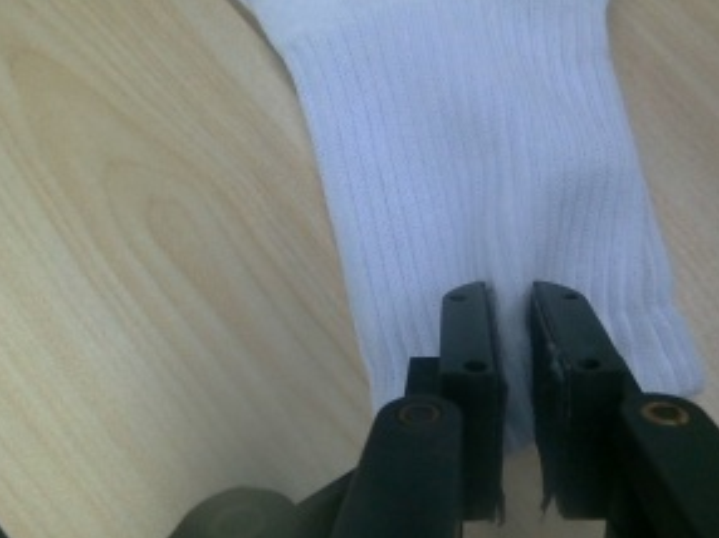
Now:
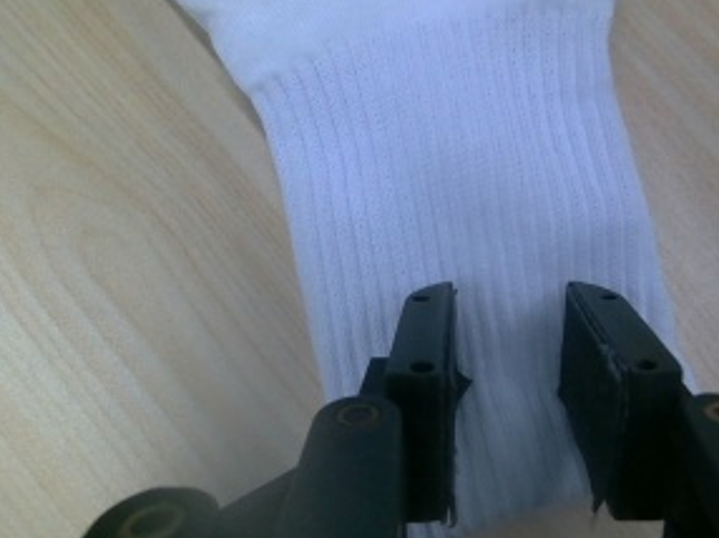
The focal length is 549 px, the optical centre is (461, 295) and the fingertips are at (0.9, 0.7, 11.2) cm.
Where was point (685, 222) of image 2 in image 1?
[700, 188]
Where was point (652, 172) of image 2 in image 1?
[670, 142]
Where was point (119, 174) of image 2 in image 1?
[182, 149]
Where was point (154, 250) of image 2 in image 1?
[213, 217]
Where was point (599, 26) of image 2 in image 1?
[597, 0]
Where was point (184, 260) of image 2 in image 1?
[240, 225]
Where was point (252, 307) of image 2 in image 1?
[302, 269]
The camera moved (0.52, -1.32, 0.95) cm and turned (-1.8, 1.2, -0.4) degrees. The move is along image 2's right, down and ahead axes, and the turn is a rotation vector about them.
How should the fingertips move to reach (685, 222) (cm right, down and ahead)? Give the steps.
Match in image 1: (700, 188)
Lens distortion: small
With the camera's turn undone = (700, 188) rotated by (1.8, -1.2, 0.4) degrees = (689, 173)
Parallax in y = 173 - 222 = -49 px
Pixels from centre = 173 - 295 = -122 px
Depth = (focal length * move down - pixels from centre * move ahead) / parallax = (549 * (-1.32) - (-122) * 0.95) / (-49) = (-724.68 - (-115.9)) / (-49) = -608.78 / (-49) = 12.4 cm
Right of the camera = (x - centre x) * depth / focal length = (685 - 461) * 12.4 / 549 = 5.1 cm
Down from the camera = (y - centre y) * depth / focal length = (222 - 295) * 12.4 / 549 = -1.6 cm
From the fingertips = (right, down, depth) - fingertips = (5.1, -1.6, 12.4) - (0.9, 0.7, 11.2) = (4.2, -2.3, 1.2) cm
Is that point where the fingertips would close? no
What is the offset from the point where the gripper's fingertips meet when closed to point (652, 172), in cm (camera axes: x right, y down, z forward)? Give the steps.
Match in image 1: (670, 142)
Lens distortion: small
With the camera's turn undone = (670, 142) rotated by (1.8, -1.2, 0.4) degrees = (660, 126)
Parallax in y = 126 - 172 = -46 px
Pixels from centre = 126 - 295 = -169 px
Depth = (focal length * move down - pixels from centre * move ahead) / parallax = (549 * (-1.32) - (-169) * 0.95) / (-46) = (-724.68 - (-160.55)) / (-46) = -564.13 / (-46) = 12.3 cm
Right of the camera = (x - centre x) * depth / focal length = (652 - 461) * 12.3 / 549 = 4.3 cm
Down from the camera = (y - centre y) * depth / focal length = (172 - 295) * 12.3 / 549 = -2.8 cm
From the fingertips = (right, down, depth) - fingertips = (4.3, -2.8, 12.3) - (0.9, 0.7, 11.2) = (3.4, -3.5, 1.1) cm
Is that point where the fingertips would close? no
